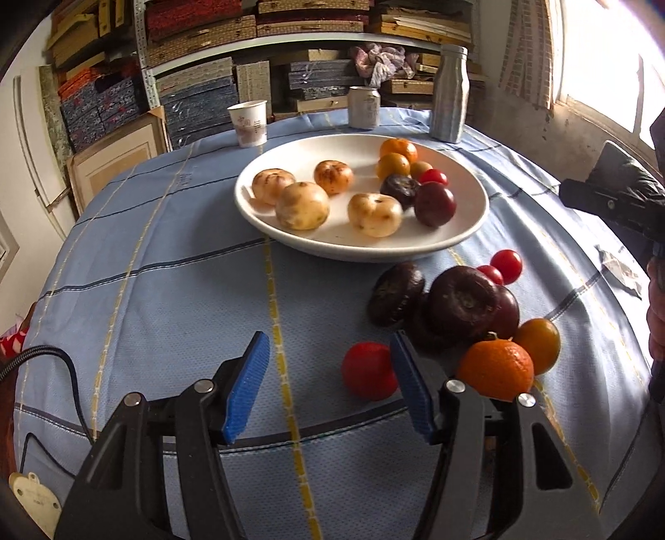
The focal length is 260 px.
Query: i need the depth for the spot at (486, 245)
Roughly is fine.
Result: Depth: 0.21 metres.
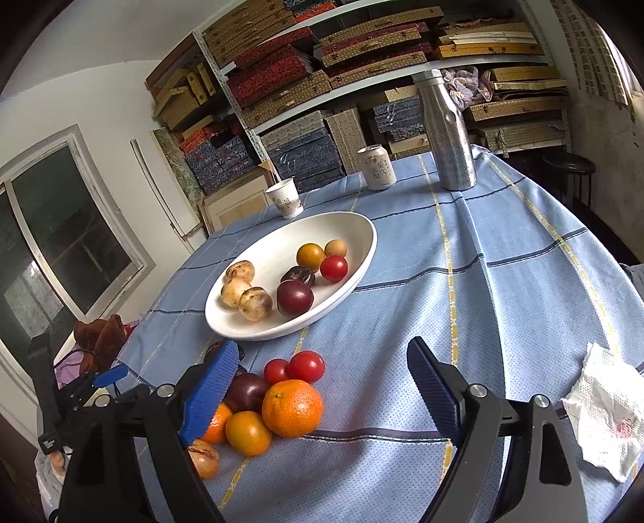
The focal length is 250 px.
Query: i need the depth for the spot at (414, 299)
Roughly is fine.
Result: Depth: 0.23 metres.
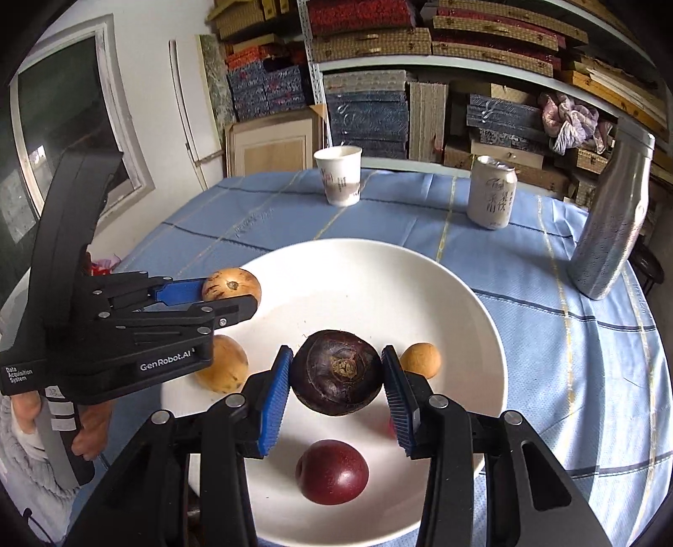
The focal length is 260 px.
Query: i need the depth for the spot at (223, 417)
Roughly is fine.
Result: Depth: 0.07 metres.
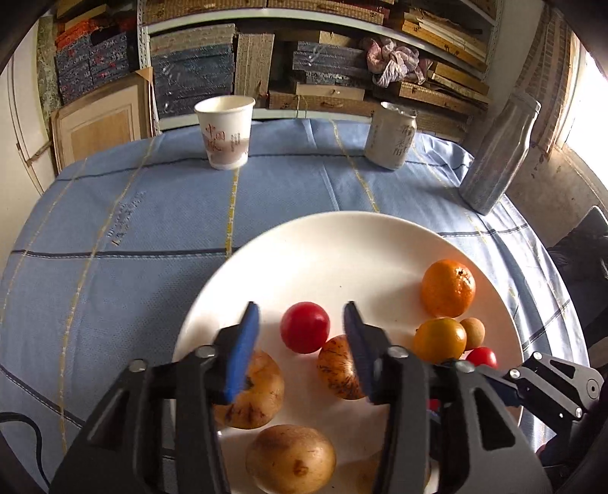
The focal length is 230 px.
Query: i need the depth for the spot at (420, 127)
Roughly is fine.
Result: Depth: 1.03 metres.
